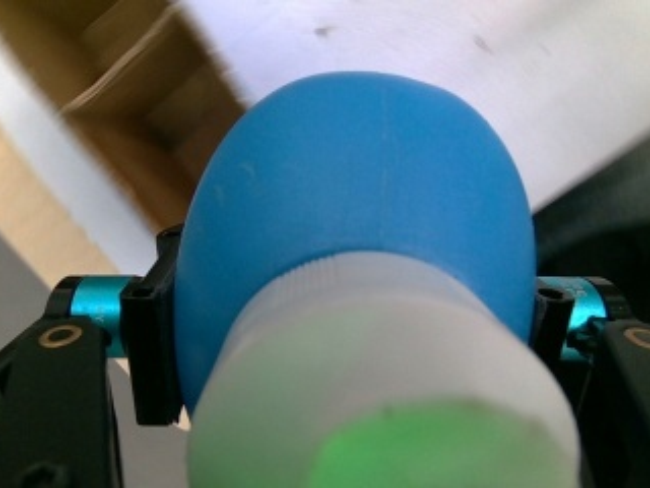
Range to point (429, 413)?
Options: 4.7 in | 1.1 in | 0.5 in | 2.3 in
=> 2.3 in
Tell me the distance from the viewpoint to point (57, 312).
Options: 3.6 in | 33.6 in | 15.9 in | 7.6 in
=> 3.6 in
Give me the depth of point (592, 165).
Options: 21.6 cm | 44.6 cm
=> 44.6 cm
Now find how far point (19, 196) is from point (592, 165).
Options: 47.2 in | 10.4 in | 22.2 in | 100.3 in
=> 22.2 in
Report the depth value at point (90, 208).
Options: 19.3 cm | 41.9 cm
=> 41.9 cm
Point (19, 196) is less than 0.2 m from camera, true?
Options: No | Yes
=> No
